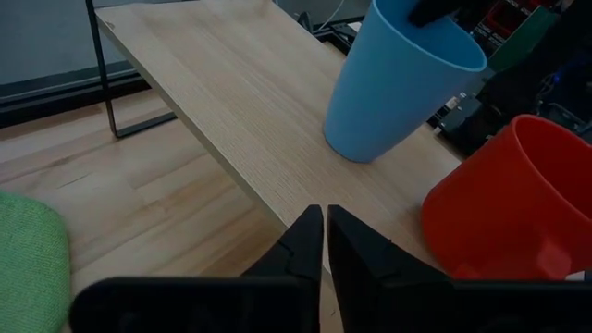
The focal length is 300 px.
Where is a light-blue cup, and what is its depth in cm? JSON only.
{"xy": [412, 65], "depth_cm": 16.3}
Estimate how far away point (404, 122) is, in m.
0.20
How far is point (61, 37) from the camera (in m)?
1.52
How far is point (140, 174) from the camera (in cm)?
32.8
